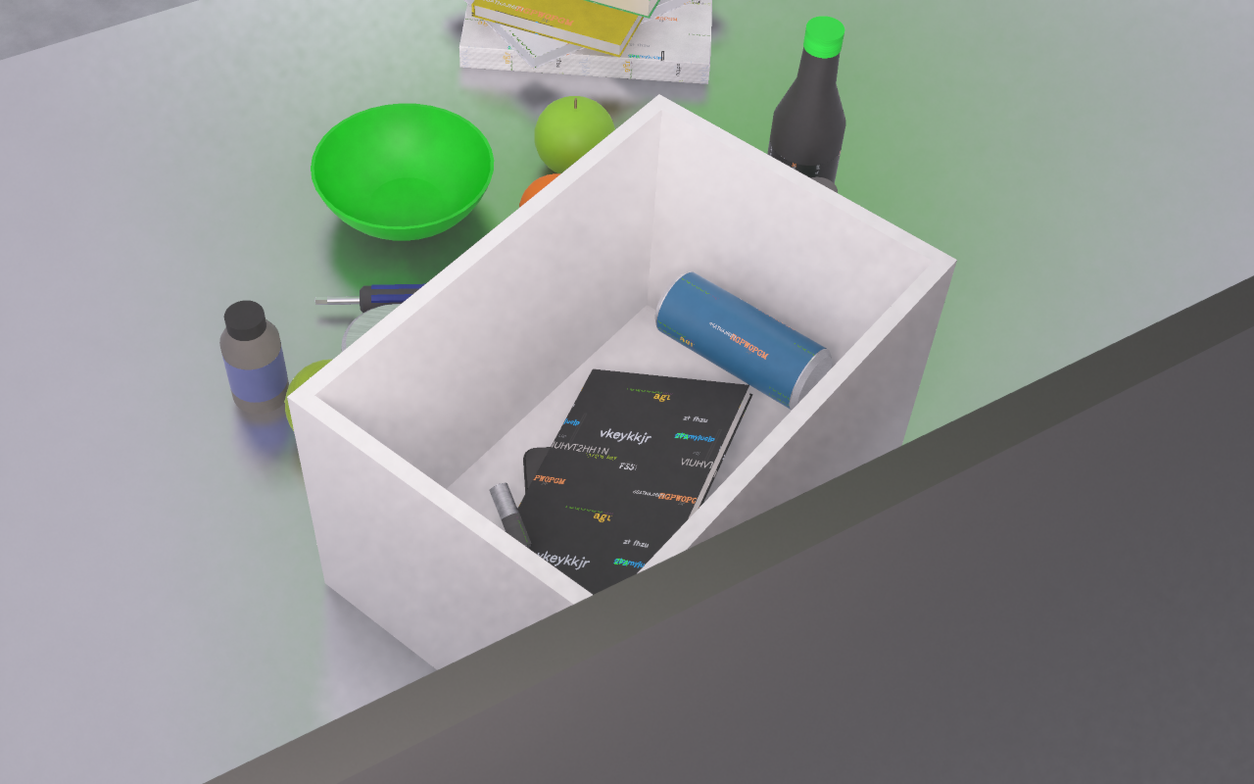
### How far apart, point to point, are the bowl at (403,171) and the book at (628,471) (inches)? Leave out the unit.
16.3

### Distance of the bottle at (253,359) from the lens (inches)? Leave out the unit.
47.2

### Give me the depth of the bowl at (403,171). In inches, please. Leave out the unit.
56.0

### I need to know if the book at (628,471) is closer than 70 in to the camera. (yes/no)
yes

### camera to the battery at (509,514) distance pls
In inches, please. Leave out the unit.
45.1

